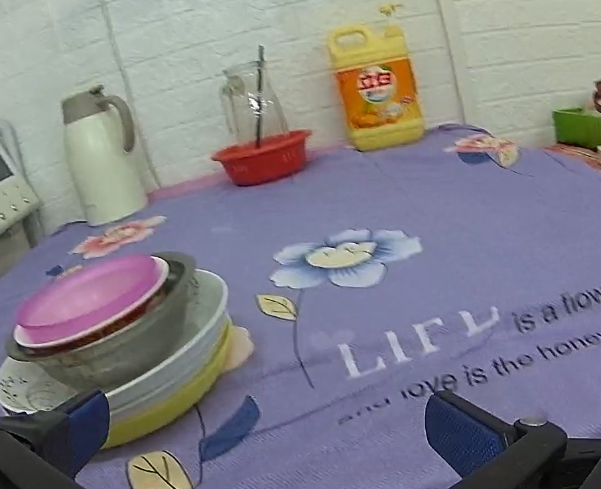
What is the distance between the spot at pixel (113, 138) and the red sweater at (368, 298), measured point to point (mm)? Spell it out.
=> Not in view
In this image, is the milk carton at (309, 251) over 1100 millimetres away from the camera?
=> Can't see any milk carton
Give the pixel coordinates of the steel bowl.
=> (131, 347)
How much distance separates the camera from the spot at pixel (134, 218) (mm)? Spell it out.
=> Eight hundred fifty-two millimetres
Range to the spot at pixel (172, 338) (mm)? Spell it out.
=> Two hundred eighty-two millimetres
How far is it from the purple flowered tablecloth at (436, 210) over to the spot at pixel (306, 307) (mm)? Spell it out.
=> Two hundred seven millimetres
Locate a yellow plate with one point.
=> (170, 410)
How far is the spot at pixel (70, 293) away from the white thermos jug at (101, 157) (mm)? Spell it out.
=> Six hundred four millimetres
